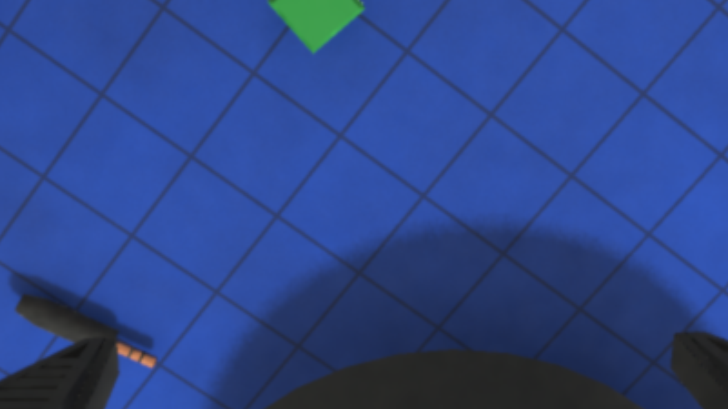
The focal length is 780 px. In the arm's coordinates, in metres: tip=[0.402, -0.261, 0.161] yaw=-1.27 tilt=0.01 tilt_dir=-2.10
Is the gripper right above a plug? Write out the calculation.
Plug: pixel (75, 326)
Going straight down, the gripper lands at: (358, 177)
Gap right in the image ≈ -0.083 m
Gap up in the image ≈ -0.042 m
Image right, in the arm's axes = (cos(yaw), sin(yaw)) = (cos(-1.27), sin(-1.27)) = (0.296, -0.955)
Image up, in the arm's axes = (-sin(yaw), cos(yaw)) = (0.955, 0.296)
Move = gap right · image right + gap up · image up = -0.083 · (0.296, -0.955) + (-0.042) · (0.955, 0.296) = (-0.065, 0.067) m
Goal = tip + move = (0.402, -0.261) + (-0.065, 0.067) = (0.337, -0.194) m
Length of the move = √((-0.065)² + 0.067²) = 0.093 m
Lined up (within 0.02 m)? 0.093 ≥ 0.02, so no
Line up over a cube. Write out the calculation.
Cube: pixel (314, 2)
Going straight down, the gripper lands at: (358, 177)
Gap right in the image ≈ -0.013 m
Gap up in the image ≈ 0.052 m
Image right, in the arm's axes = (cos(yaw), sin(yaw)) = (cos(-1.27), sin(-1.27)) = (0.296, -0.955)
Image up, in the arm's axes = (-sin(yaw), cos(yaw)) = (0.955, 0.296)
Move = gap right · image right + gap up · image up = -0.013 · (0.296, -0.955) + 0.052 · (0.955, 0.296) = (0.046, 0.028) m
Goal = tip + move = (0.402, -0.261) + (0.046, 0.028) = (0.448, -0.233) m
Length of the move = √(0.046² + 0.028²) = 0.054 m
Lined up before the move (within 0.02 m)? 0.054 ≥ 0.02, so no
